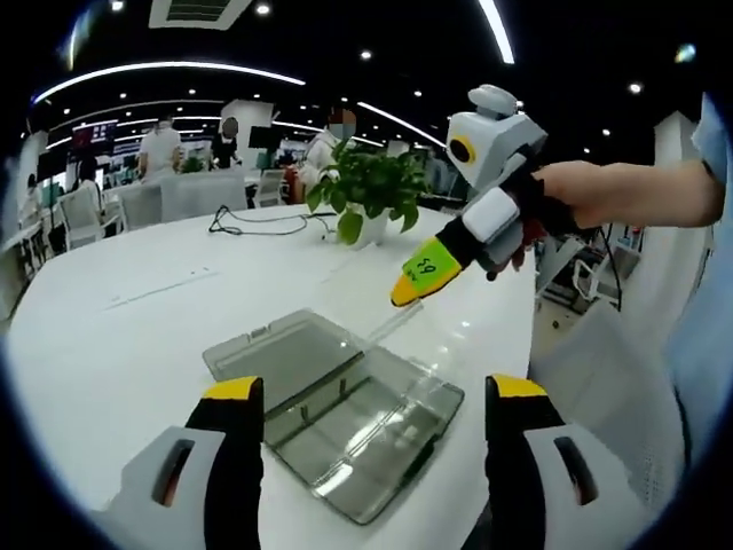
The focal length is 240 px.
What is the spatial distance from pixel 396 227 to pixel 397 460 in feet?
3.054

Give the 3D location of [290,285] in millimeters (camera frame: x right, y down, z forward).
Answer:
(-156, 24, 440)

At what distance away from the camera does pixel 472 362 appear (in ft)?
1.016

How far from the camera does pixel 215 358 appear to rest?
0.694 ft

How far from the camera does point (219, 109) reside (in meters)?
3.764

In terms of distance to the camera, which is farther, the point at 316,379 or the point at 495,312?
the point at 495,312

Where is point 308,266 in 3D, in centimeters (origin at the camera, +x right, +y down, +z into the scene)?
(-14.4, -1.6, 53.0)

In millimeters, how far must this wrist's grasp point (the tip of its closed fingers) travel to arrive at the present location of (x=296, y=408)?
115

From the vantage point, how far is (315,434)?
18.6cm

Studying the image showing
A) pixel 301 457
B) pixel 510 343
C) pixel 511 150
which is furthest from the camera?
pixel 510 343

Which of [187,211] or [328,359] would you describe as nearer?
[328,359]

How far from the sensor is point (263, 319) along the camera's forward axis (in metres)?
0.336

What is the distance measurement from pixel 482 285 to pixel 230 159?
394.4 cm

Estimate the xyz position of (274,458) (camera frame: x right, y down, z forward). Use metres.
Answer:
(-0.086, 0.162, 0.152)

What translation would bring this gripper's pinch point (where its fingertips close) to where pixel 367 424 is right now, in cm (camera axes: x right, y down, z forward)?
(-0.9, 9.2, 9.1)

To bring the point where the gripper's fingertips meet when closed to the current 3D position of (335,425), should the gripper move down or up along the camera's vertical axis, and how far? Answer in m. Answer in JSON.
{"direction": "down", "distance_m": 0.090}

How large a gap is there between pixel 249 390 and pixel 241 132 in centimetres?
563.0

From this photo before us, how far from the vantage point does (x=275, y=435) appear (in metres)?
0.164

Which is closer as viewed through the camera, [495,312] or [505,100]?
[505,100]

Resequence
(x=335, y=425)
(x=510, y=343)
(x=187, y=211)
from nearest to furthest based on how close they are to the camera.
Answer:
(x=335, y=425) < (x=510, y=343) < (x=187, y=211)

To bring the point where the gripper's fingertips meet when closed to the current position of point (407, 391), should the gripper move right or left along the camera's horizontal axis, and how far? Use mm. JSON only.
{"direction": "right", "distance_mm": 35}

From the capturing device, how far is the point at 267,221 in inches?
33.10

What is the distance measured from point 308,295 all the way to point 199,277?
240 mm

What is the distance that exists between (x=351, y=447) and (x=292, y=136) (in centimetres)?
593.1

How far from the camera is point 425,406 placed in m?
0.231

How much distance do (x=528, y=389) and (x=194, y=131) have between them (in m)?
6.596

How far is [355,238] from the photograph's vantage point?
0.650 meters
